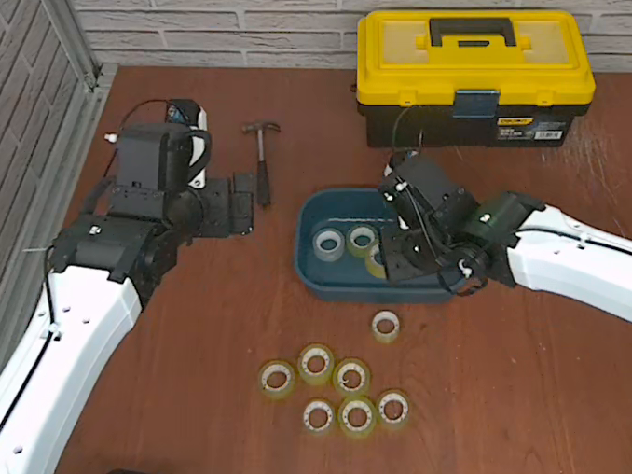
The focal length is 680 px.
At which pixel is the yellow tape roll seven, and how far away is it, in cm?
(317, 415), 84.8 cm
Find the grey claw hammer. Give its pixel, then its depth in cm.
(257, 128), 112.9 cm
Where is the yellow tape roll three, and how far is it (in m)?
(317, 362), 0.889 m
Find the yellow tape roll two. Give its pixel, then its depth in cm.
(275, 379), 87.5 cm
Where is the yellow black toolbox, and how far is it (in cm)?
(424, 77), 100.5 cm
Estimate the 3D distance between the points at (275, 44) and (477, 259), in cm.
73.8
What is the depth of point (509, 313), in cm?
95.1
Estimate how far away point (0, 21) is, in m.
0.985
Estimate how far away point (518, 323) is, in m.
0.932
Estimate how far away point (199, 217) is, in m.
0.680
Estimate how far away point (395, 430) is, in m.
0.842
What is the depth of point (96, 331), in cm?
48.9
